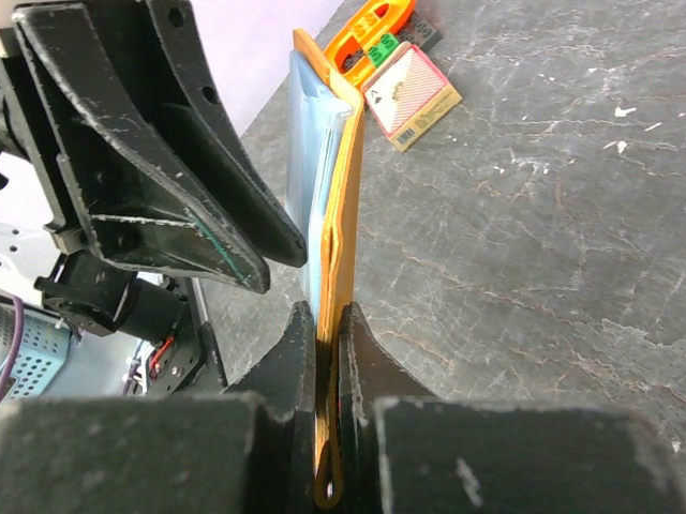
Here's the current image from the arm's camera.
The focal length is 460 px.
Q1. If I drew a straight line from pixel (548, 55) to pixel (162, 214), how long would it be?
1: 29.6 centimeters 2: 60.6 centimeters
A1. 1

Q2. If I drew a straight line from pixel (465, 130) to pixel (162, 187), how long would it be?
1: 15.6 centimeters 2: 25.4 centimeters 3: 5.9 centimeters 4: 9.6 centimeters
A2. 2

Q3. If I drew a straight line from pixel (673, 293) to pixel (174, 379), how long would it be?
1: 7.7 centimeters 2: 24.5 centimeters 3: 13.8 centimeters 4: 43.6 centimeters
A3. 4

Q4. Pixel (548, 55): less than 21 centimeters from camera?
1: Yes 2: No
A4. 2

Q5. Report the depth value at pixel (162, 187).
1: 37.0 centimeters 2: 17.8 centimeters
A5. 2

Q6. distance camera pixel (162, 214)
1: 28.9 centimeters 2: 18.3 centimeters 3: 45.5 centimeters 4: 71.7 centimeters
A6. 2

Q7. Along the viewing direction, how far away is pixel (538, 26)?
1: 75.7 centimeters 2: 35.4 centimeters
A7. 2

